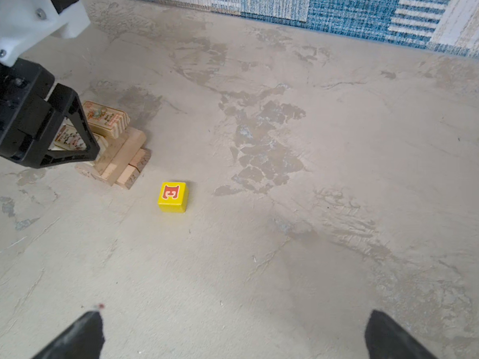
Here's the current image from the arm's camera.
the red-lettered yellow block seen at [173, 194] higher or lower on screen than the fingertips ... higher
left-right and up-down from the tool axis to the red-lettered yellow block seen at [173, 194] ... 0.068 metres to the left; 0.072 metres down
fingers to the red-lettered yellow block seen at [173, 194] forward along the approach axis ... 0.210 metres
